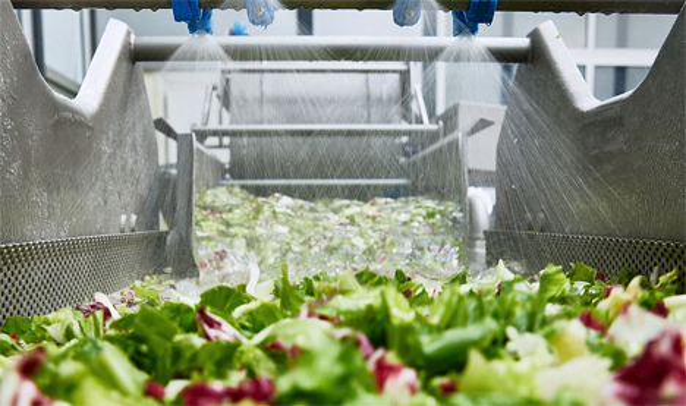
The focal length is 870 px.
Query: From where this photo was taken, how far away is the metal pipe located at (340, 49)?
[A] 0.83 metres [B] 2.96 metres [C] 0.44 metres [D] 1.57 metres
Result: D
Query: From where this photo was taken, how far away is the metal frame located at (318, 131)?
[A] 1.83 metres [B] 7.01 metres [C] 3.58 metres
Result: A
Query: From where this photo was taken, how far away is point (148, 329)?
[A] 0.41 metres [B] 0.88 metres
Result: B
